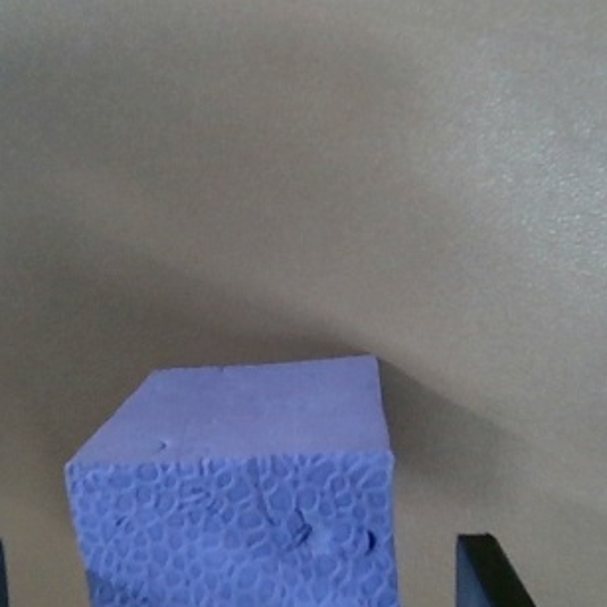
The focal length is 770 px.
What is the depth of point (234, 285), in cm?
19.2
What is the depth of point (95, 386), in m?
0.201
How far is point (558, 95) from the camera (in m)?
0.176
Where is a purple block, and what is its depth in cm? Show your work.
Position in the image: (232, 493)
Edge pixels: (86, 563), (392, 545)
Size in the image = sqrt((392 - 86)^2 + (563 - 545)^2) = 307 px
Real size ≈ 5.5 cm
Distance from the camera = focal length * real size / size in the image = 770 * 5.5 / 307 = 13.8 cm
